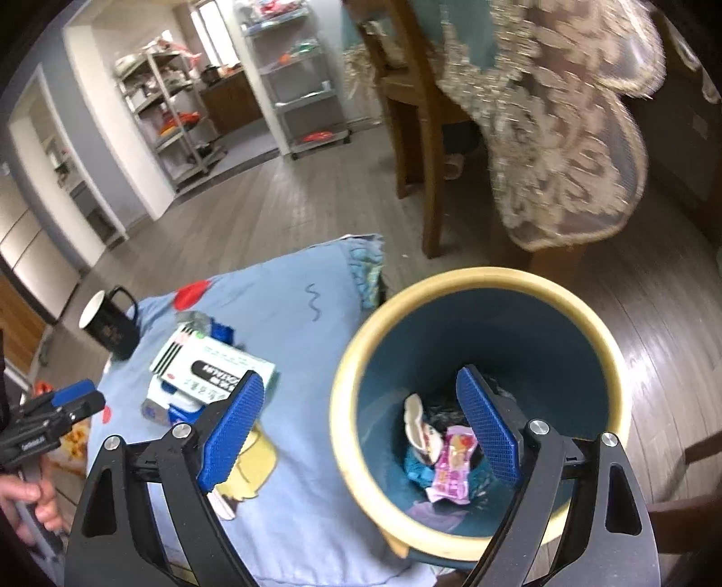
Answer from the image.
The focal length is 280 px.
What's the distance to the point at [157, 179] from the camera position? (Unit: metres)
1.613
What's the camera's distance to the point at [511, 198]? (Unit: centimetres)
23.2
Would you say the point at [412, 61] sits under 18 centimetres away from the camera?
no
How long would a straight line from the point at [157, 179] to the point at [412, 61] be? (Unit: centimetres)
221.6
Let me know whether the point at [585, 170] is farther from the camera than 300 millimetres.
no
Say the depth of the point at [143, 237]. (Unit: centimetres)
150.3
